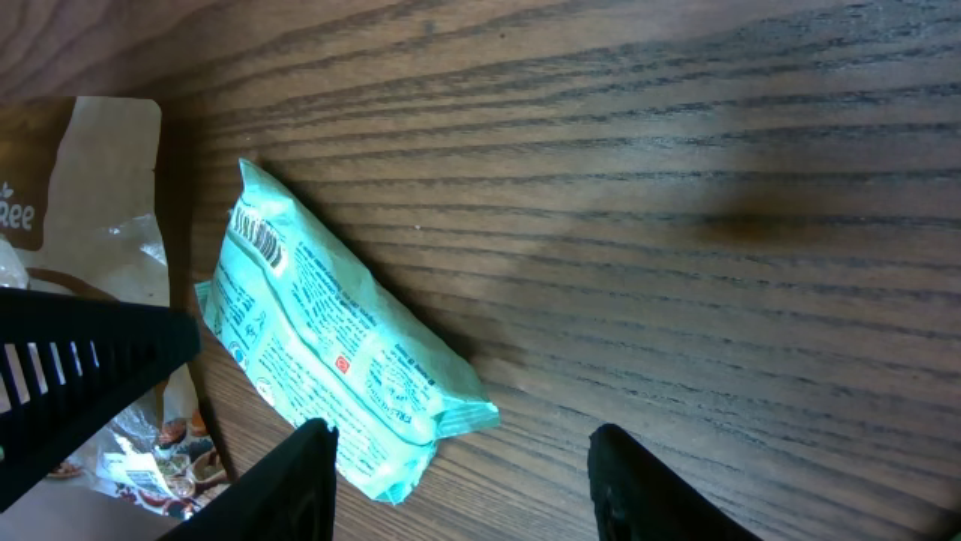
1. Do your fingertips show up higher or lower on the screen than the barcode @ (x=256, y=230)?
In the image, the fingertips appear lower than the barcode @ (x=256, y=230).
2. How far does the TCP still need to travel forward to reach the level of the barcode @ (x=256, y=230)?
I'd say 8.8 cm.
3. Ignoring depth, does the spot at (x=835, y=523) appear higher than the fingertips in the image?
No.
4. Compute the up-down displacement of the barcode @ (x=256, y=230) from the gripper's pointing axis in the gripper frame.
Moving 1.2 cm up aligns it.
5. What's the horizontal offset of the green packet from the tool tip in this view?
From here, 4.3 cm to the left.
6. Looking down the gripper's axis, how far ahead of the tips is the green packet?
5.9 cm in the pointing direction.
